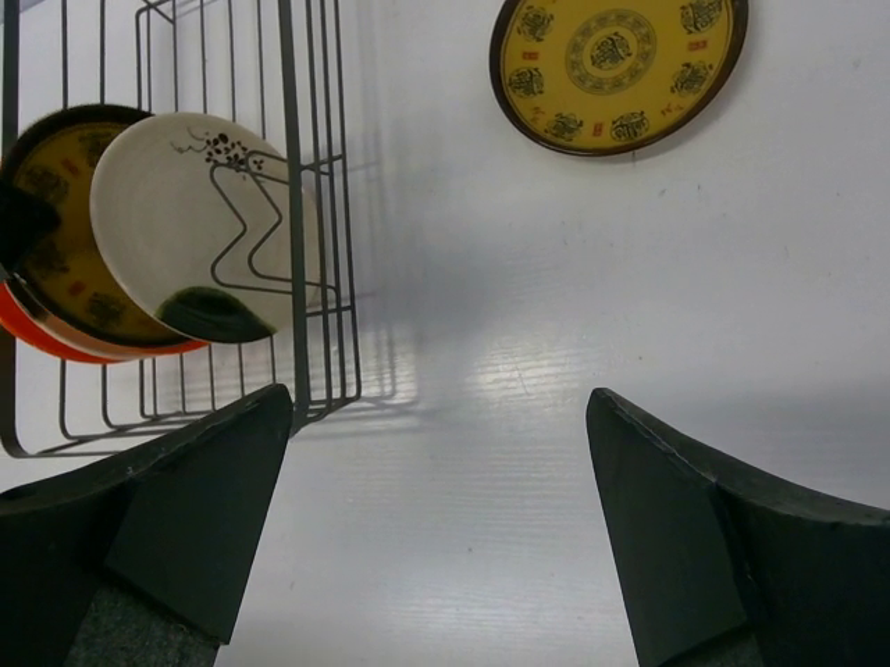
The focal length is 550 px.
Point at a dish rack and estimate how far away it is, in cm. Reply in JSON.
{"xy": [257, 63], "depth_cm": 45.1}
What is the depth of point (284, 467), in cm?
41.0
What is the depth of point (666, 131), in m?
0.313
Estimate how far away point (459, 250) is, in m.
0.369
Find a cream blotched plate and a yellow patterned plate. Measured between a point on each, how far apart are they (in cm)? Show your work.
Cream blotched plate: pixel (181, 246), depth: about 32.5 cm
Yellow patterned plate: pixel (594, 77), depth: about 33.6 cm
Offset across the image: about 27.2 cm
Depth offset = 33.6 - 32.5 = 1.1 cm
Straight-line distance = sqrt(offset across the image^2 + depth offset^2) = sqrt(27.2^2 + 1.1^2) = 27.2 cm
